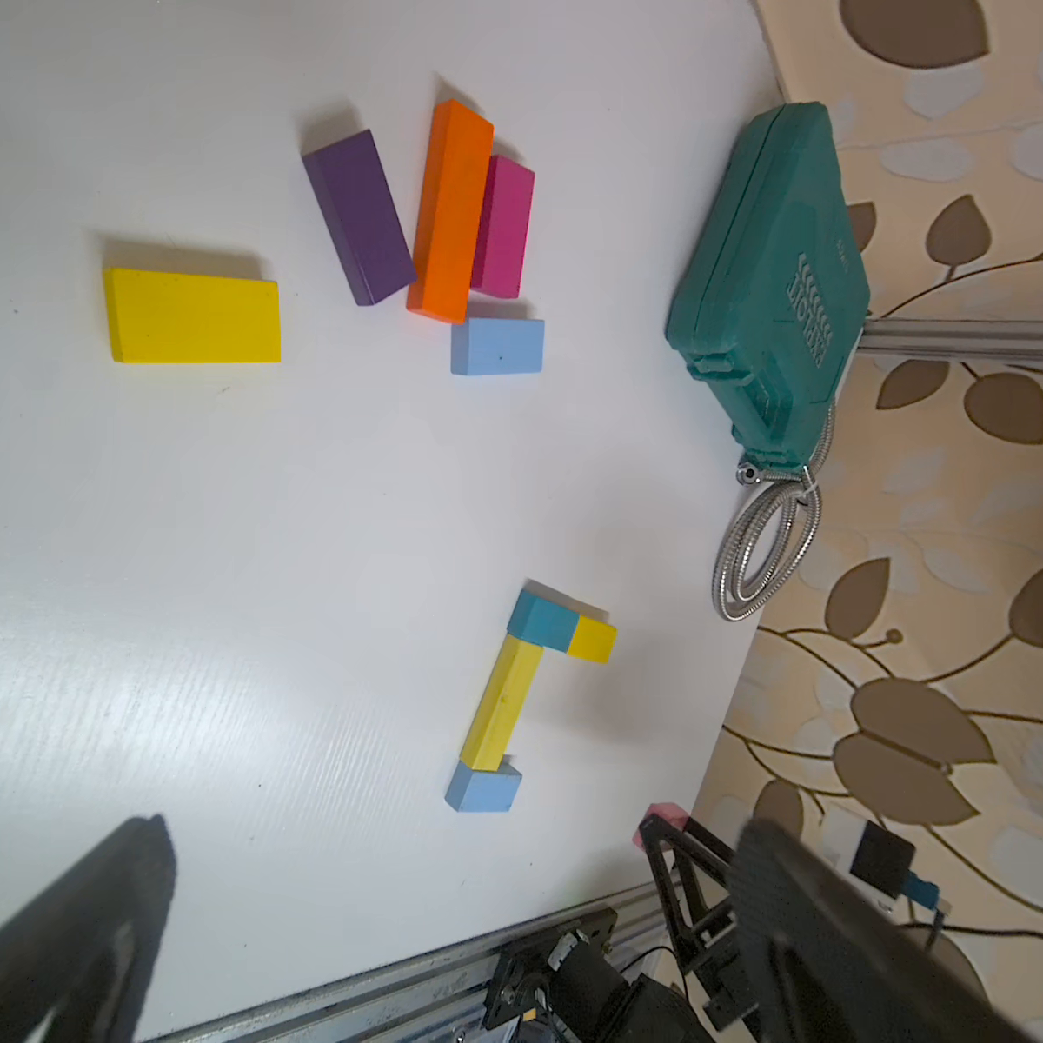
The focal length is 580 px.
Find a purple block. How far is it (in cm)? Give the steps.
Pixel: (347, 176)
Opposite edges: (329, 231), (395, 207)
Size in the image = √((395 - 329)² + (231 - 207)²) = 70 px
Actual size ≈ 3.1 cm
Distance from the camera = focal length · actual size / size in the image = 580 · 3.1 / 70 = 25.7 cm
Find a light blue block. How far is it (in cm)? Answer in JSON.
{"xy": [497, 345], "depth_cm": 31.6}
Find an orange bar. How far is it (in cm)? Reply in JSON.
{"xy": [463, 136], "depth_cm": 27.4}
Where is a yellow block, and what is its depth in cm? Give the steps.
Pixel: (173, 316)
Opposite edges: (108, 315), (278, 315)
Size in the image = 278 - 108 = 170 px
Actual size ≈ 6.0 cm
Distance from the camera = focal length · actual size / size in the image = 580 · 6.0 / 170 = 20.5 cm
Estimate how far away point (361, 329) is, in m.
0.28
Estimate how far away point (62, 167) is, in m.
0.19
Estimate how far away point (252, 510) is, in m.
0.26
